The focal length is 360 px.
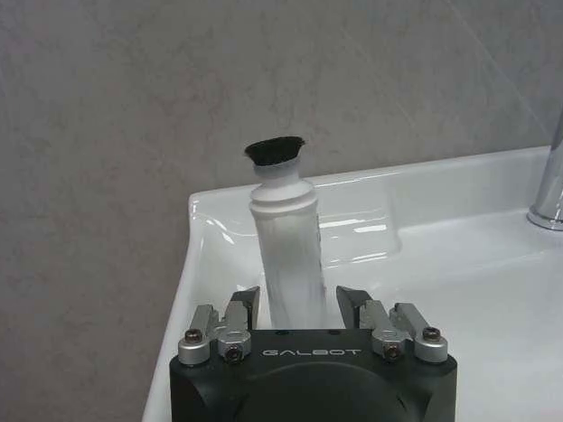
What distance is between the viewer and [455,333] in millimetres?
320

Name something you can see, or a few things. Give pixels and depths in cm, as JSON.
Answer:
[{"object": "white bottle", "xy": [287, 257], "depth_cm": 20.1}]

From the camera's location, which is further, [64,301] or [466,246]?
[64,301]

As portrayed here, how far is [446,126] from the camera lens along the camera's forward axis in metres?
0.41

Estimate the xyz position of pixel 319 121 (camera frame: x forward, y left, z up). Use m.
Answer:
(0.386, -0.041, 0.096)

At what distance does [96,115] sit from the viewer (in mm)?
354

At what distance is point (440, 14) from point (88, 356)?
573 mm

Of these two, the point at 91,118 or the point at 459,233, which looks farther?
the point at 459,233

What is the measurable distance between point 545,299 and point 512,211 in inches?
4.52

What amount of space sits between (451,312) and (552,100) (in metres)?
0.29

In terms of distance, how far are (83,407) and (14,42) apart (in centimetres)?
45.2

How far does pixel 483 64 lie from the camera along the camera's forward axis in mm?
388

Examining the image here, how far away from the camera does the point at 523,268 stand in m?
0.34

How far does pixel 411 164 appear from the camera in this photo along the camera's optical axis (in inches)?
16.08

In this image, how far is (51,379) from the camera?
0.46 meters

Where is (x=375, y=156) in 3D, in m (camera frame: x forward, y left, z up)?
(0.409, -0.107, 0.062)

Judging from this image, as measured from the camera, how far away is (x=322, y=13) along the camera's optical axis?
0.35 meters

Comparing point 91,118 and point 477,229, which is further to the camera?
point 477,229
